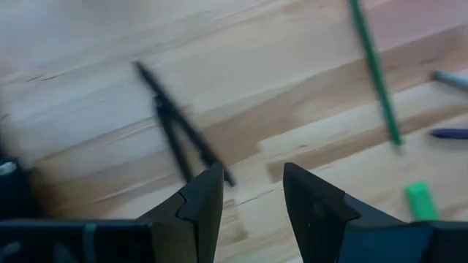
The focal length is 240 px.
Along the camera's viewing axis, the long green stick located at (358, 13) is 23.0 centimetres out.
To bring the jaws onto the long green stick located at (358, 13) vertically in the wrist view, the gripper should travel 8.8 centimetres up.
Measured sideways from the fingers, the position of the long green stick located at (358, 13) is 11.0 centimetres right.
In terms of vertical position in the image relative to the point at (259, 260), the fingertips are further up.
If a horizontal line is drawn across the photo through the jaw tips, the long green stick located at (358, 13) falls above it.
